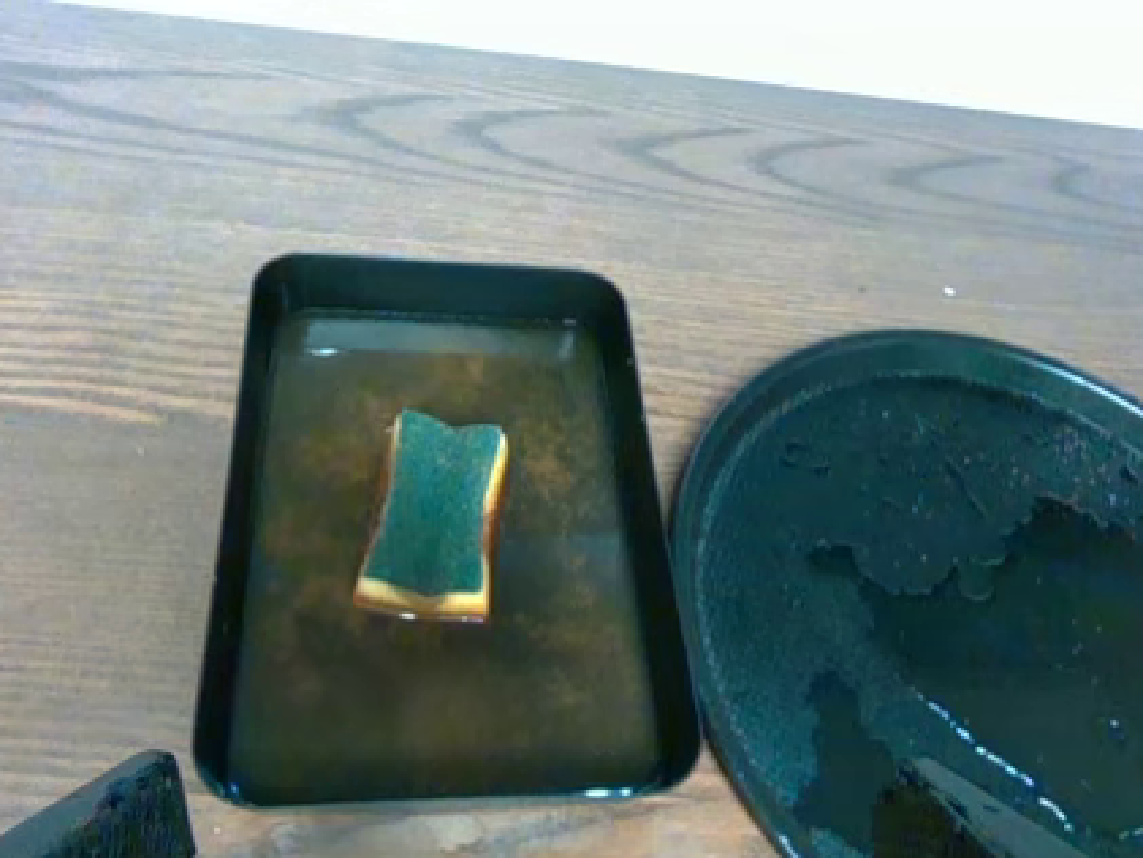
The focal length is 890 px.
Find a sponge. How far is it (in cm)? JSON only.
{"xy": [438, 511], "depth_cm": 38.4}
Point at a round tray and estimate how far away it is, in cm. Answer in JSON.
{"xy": [1071, 653], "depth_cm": 42.1}
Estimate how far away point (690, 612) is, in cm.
40.0
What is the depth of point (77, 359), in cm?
42.5
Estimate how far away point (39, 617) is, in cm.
35.6
